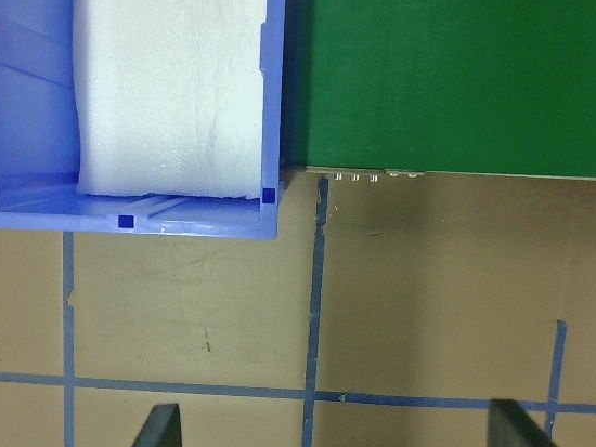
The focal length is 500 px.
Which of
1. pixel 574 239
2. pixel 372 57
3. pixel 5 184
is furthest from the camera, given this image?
pixel 574 239

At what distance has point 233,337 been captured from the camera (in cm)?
48.7

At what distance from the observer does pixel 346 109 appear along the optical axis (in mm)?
388

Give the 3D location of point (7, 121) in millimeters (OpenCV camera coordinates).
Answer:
(-200, -70, 344)

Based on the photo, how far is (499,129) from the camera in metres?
0.389

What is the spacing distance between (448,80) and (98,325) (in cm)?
38.6

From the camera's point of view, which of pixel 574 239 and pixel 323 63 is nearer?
pixel 323 63

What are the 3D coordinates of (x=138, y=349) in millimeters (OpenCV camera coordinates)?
(-157, 124, 489)

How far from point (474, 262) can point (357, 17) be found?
0.812 ft

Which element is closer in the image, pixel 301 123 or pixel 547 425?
pixel 301 123

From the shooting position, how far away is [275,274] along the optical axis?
0.480 metres

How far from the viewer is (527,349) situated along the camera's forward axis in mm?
488

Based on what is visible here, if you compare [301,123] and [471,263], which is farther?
[471,263]

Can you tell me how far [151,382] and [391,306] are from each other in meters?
0.248

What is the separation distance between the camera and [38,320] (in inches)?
19.14

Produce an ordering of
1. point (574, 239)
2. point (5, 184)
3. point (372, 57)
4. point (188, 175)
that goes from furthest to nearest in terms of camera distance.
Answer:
point (574, 239) → point (188, 175) → point (372, 57) → point (5, 184)

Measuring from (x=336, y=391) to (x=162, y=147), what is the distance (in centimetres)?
28.5

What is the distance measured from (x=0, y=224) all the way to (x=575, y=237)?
0.482 meters

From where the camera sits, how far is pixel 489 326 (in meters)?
0.486

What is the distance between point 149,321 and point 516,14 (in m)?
0.412

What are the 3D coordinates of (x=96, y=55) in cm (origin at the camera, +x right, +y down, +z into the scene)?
(-16.9, -14.1, 42.2)

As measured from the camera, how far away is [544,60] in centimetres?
38.4

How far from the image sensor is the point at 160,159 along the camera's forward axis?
1.421 feet
